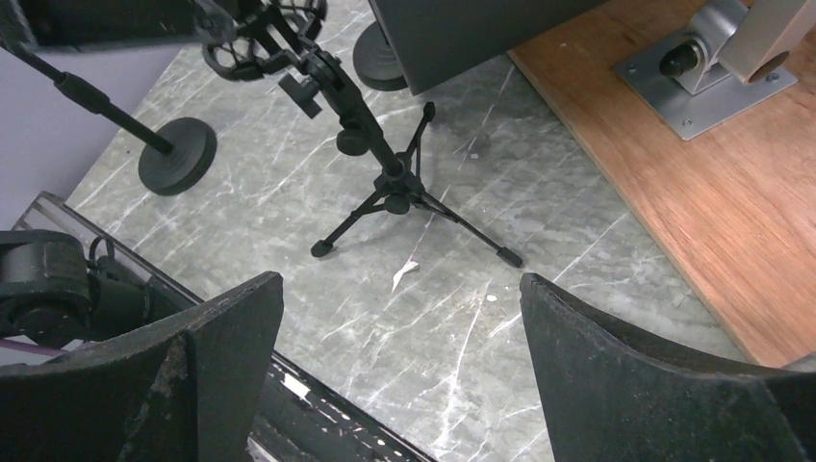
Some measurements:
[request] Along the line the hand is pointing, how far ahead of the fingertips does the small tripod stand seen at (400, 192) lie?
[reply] ~170 millimeters
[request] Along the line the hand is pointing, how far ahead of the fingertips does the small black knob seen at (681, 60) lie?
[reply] ~231 millimeters
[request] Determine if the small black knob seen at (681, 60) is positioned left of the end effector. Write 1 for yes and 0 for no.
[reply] 0
